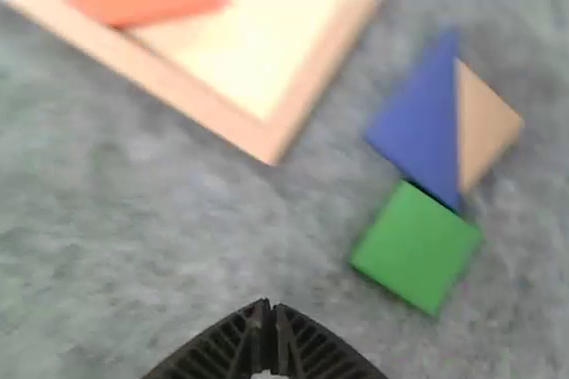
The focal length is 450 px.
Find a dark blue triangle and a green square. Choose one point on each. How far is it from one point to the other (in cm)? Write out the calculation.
Dark blue triangle: at (425, 122), depth ≈ 15.8 cm
Green square: at (417, 248), depth ≈ 16.4 cm
Offset in the image plane ≈ 4.3 cm
Depth offset = 16.4 - 15.8 = 0.6 cm
Total distance = sqrt(offset in the image plane^2 + depth offset^2) = sqrt(4.3^2 + 0.6^2) = 4.3 cm
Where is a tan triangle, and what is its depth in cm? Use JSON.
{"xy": [487, 124], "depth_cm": 16.1}
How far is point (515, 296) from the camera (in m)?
0.184
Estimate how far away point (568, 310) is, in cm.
18.8
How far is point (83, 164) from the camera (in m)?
0.146
